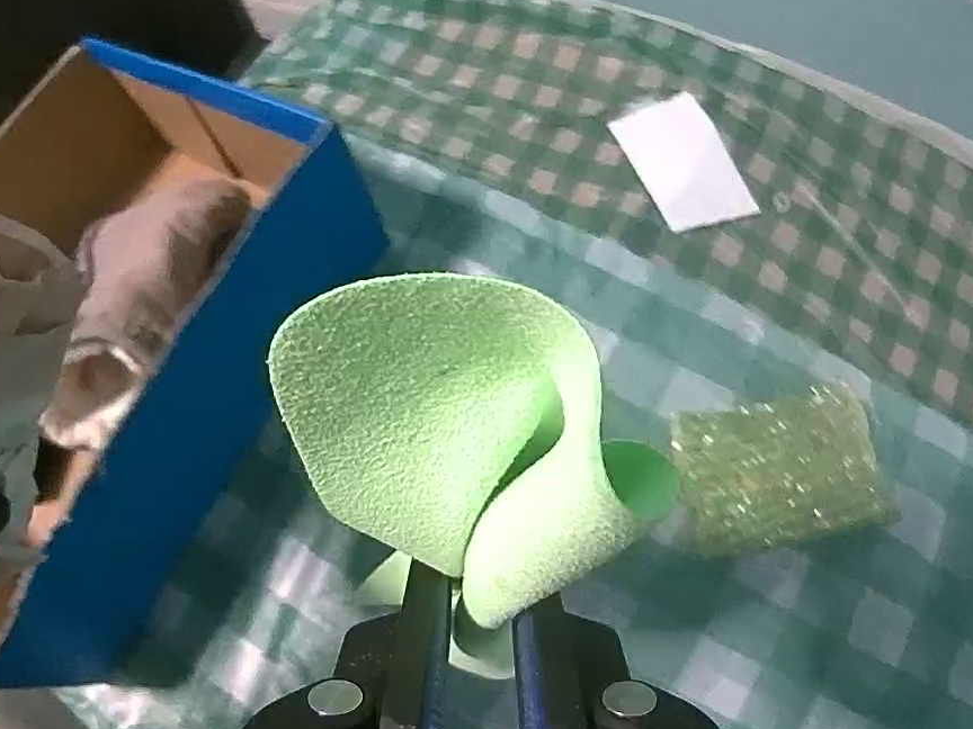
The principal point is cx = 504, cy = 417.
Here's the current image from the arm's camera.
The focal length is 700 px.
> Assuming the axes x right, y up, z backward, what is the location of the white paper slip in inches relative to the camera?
(9.0, 11.6, -30.3)
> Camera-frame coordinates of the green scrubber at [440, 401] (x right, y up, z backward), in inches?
(-0.2, -0.1, -4.2)
